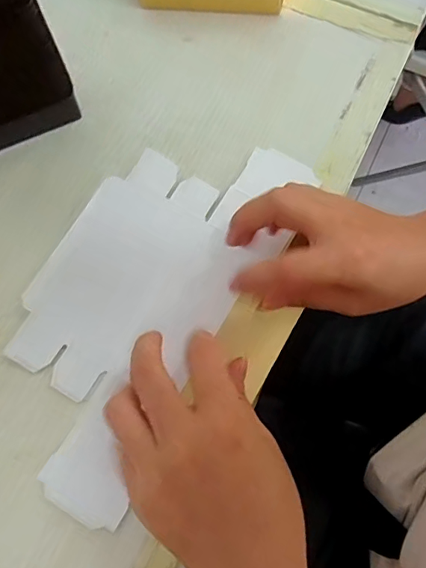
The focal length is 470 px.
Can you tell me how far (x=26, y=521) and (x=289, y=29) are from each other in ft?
1.258

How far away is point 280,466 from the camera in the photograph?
233mm

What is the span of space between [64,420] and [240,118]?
0.234 meters

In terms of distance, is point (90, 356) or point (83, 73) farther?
point (83, 73)

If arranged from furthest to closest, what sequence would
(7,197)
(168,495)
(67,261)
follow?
(7,197), (67,261), (168,495)

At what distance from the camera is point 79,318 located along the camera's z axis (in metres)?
0.295

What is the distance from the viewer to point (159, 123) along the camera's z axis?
346mm

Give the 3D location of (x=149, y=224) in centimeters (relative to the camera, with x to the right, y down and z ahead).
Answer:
(-4.1, -4.0, 30.9)

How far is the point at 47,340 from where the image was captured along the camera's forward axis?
294mm

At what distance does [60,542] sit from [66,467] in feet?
0.122

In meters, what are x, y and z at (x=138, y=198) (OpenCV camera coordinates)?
(-0.049, -0.057, 0.310)

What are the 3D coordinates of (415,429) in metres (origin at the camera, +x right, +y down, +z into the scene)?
(0.161, 0.114, 0.372)

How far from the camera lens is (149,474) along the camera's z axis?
0.216 metres

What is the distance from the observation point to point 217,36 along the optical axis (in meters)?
0.363

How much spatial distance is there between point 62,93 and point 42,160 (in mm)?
50

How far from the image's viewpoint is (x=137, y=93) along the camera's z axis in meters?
0.353

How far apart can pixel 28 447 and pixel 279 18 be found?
35.6 cm

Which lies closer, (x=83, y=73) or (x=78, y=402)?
(x=78, y=402)

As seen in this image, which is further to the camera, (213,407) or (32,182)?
(32,182)

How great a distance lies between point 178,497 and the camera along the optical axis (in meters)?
0.211

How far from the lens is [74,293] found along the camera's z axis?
0.975 feet

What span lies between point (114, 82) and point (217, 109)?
8.2 centimetres

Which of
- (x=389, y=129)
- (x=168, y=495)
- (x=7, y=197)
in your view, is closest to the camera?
(x=168, y=495)
